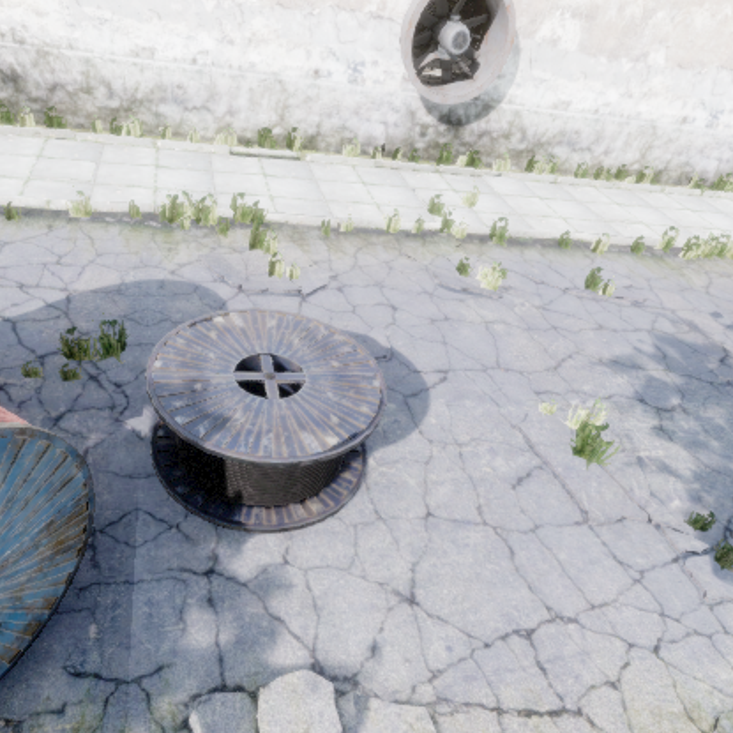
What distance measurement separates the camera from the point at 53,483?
3.05 metres

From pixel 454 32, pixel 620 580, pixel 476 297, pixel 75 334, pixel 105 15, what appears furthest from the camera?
pixel 454 32

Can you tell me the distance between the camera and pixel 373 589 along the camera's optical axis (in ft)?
14.6

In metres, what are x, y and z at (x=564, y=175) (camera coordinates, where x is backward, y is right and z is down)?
(-14.67, 4.72, -4.57)

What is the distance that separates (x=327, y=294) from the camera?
7965 millimetres

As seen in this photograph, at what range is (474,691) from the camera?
397cm

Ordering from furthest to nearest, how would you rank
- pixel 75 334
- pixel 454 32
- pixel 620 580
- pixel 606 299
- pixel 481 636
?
1. pixel 454 32
2. pixel 606 299
3. pixel 75 334
4. pixel 620 580
5. pixel 481 636

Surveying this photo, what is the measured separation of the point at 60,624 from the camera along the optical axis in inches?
144

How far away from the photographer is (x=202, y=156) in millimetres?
11214

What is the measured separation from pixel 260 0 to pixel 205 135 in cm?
261

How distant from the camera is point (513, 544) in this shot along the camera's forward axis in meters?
5.12

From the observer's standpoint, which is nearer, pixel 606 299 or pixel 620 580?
pixel 620 580

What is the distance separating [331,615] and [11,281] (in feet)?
18.5

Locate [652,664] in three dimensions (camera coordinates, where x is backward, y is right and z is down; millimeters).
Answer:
(-4476, 2206, 2341)

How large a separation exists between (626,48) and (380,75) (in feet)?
17.8

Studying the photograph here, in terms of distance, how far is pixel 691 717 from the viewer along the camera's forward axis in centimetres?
420

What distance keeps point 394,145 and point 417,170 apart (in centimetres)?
83

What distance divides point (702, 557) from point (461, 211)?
7.64 meters

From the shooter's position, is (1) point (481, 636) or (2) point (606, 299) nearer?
(1) point (481, 636)

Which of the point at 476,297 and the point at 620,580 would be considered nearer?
the point at 620,580

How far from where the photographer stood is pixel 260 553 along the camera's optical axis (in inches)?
176

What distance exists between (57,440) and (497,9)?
485 inches

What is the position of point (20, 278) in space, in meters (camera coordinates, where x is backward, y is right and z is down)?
(-6.78, -4.35, -1.09)
